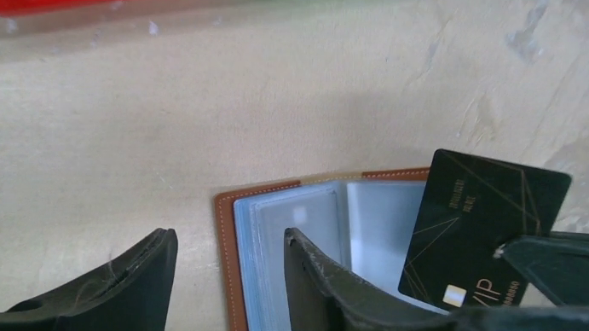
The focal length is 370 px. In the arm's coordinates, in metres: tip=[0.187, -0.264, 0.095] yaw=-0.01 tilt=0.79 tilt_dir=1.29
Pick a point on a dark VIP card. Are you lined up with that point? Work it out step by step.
Dark VIP card: pixel (491, 199)
Spot straight below the gripper: (199, 205)
Gap right in the picture ≈ 0.124 m
Gap up in the picture ≈ 0.013 m
Picture right, in the arm's axes = (cos(yaw), sin(yaw)) = (cos(-0.01), sin(-0.01)) = (1.000, -0.010)
Picture up, in the arm's axes = (-sin(yaw), cos(yaw)) = (0.010, 1.000)
Move = gap right * picture right + gap up * picture up = 0.124 * (1.000, -0.010) + 0.013 * (0.010, 1.000) = (0.124, 0.012) m
New position = tip + move = (0.187, -0.264) + (0.124, 0.012) = (0.311, -0.252) m
Length of the move = sqrt(0.124^2 + 0.012^2) = 0.125 m
Lined up (within 0.02 m)? 0.125 >= 0.02, so no
